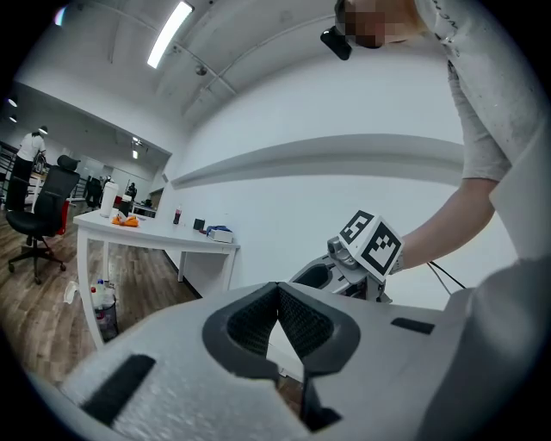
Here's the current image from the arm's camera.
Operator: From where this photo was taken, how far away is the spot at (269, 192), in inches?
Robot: around 37.7 in
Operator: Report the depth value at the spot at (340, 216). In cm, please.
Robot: around 66.4 cm
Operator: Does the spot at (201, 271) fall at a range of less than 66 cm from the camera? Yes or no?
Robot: no
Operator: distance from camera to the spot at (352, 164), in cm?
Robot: around 68.7 cm
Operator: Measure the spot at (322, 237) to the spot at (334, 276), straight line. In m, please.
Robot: around 0.547 m
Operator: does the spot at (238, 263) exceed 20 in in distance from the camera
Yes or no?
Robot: yes
